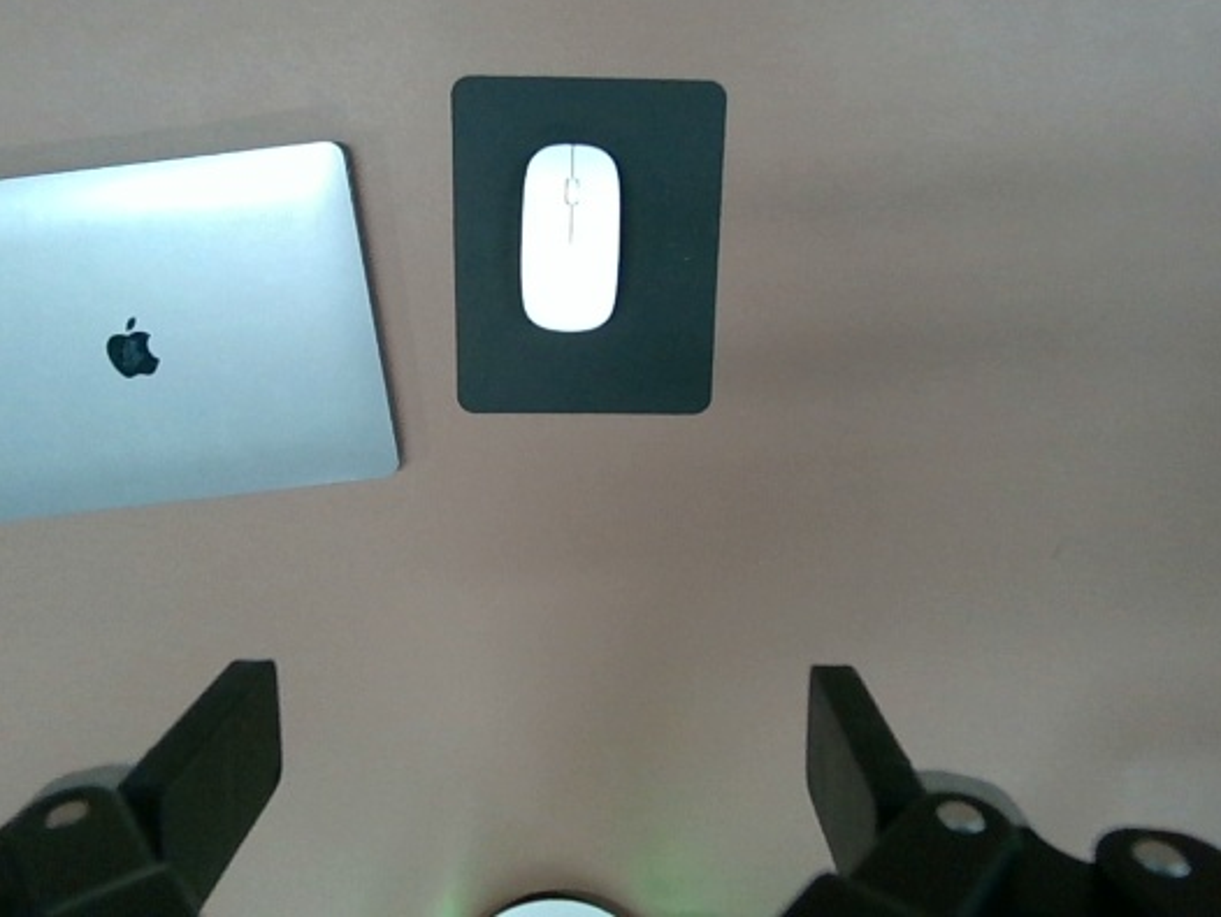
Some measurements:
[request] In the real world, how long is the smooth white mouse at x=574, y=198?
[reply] 11.2 centimetres
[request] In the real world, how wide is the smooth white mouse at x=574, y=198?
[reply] 5.7 centimetres
